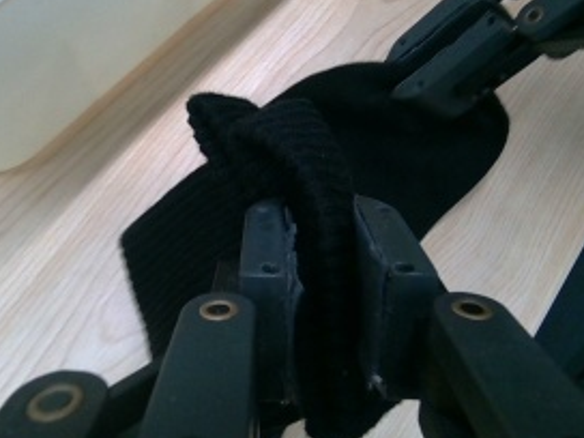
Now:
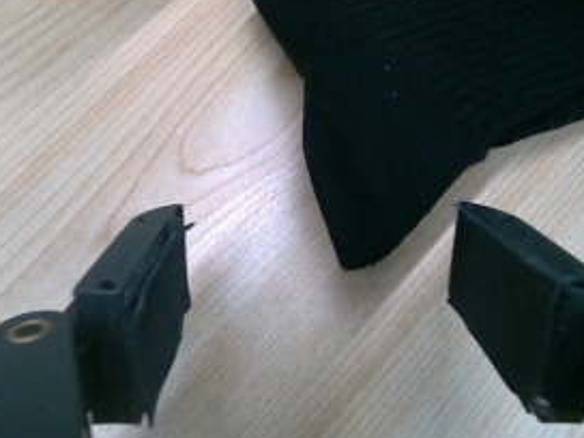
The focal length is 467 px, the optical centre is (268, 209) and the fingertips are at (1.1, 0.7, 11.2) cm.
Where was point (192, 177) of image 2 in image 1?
[112, 344]
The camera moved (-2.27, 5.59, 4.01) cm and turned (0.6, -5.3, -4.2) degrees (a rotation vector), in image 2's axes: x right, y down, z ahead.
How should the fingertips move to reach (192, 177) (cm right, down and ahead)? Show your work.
In image 1: (112, 344)
Lens distortion: small
Corrected for the turn = (112, 344) rotated by (-0.6, 5.3, 4.2) degrees = (149, 336)
Shift in y = 336 - 177 = 159 px
Pixels from centre = 336 - 209 = 127 px
Depth = (focal length * move down - pixels from centre * move ahead) / shift = (467 * 5.59 - 127 * 4.01) / 159 = (2610.53 - 509.27) / 159 = 2101.26 / 159 = 13.2 cm
Right of the camera = (x - centre x) * depth / focal length = (192 - 268) * 13.2 / 467 = -2.1 cm
Down from the camera = (y - centre y) * depth / focal length = (177 - 209) * 13.2 / 467 = -0.9 cm
Offset = (right, down, depth) - fingertips = (-2.1, -0.9, 13.2) - (1.1, 0.7, 11.2) = (-3.2, -1.6, 2.0) cm
Between the fingers? no
